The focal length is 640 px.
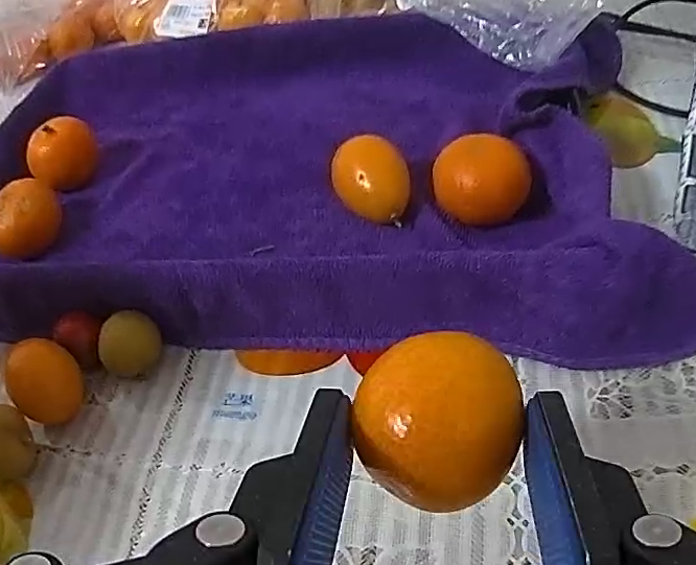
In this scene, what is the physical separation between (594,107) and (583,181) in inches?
4.52

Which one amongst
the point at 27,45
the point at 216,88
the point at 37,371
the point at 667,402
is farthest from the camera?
the point at 27,45

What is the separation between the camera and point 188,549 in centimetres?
7.5

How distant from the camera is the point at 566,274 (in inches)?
7.65

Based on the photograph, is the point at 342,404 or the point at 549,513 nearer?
the point at 549,513

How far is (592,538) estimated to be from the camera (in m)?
0.07

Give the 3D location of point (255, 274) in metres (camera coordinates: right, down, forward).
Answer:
(-0.032, -0.003, 0.219)

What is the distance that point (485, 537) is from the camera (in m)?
0.17

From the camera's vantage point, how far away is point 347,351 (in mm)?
233

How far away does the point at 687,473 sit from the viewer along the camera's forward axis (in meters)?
0.17

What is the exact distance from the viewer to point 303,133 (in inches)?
13.11

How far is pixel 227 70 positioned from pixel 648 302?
29.0 centimetres

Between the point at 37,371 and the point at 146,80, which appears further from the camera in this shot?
the point at 146,80

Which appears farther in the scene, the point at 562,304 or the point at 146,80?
the point at 146,80

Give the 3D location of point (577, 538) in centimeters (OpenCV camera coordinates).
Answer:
(2.8, 3.3, 7.4)

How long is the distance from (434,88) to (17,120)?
257 mm

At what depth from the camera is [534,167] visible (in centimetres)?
26.3

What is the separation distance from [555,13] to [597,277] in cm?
17.8

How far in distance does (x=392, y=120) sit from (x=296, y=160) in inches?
2.18

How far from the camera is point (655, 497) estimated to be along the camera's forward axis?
0.557 ft

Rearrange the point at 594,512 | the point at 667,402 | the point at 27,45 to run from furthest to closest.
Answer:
the point at 27,45
the point at 667,402
the point at 594,512

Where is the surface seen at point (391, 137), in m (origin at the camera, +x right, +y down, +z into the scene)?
(0.021, -0.072, 0.316)

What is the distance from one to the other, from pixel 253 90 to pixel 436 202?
0.552 feet
